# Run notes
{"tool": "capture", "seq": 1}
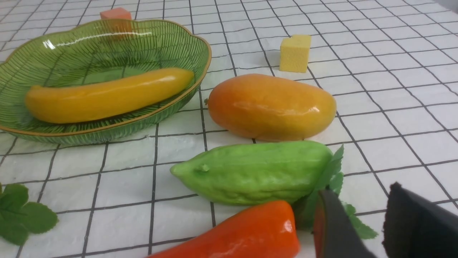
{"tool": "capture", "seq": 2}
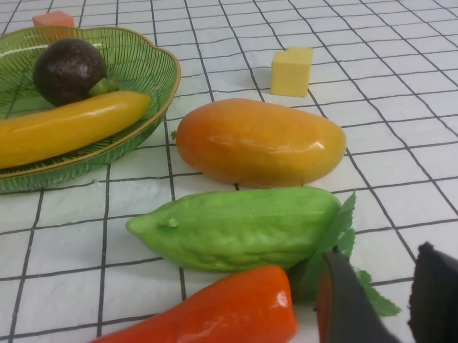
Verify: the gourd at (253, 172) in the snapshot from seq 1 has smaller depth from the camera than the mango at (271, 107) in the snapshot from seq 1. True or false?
true
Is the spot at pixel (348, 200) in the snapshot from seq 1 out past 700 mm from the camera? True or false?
false
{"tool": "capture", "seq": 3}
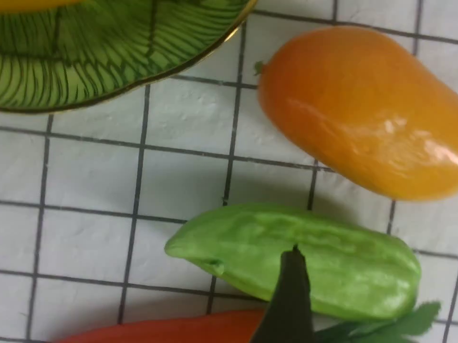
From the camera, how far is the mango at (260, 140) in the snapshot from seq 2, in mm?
roughly 304 mm
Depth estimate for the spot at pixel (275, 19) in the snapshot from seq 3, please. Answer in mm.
roughly 249 mm
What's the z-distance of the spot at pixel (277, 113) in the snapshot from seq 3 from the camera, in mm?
roughly 220 mm
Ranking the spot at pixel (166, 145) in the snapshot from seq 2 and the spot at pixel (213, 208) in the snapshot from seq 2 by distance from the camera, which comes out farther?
the spot at pixel (166, 145) in the snapshot from seq 2
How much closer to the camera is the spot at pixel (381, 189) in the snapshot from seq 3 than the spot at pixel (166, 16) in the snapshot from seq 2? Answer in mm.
377 mm
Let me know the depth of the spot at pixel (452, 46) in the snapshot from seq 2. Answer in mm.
roughly 516 mm
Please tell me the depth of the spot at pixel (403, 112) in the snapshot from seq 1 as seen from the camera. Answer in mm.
roughly 360 mm
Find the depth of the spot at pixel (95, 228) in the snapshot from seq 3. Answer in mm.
roughly 253 mm
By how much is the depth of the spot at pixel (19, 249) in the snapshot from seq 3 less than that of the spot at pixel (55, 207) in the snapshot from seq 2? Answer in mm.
66 mm
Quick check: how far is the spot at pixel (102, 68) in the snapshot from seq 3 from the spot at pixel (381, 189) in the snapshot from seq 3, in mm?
roughly 155 mm
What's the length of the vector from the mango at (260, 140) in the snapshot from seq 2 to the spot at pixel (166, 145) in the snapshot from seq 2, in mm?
roughly 106 mm
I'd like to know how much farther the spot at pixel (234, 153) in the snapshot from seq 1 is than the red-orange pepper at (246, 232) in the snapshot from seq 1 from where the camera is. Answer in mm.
roughly 35 mm
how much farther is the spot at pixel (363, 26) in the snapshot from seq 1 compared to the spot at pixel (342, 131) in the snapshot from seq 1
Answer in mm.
roughly 187 mm
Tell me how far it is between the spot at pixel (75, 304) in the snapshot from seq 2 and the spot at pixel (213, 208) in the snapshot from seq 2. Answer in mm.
roughly 102 mm
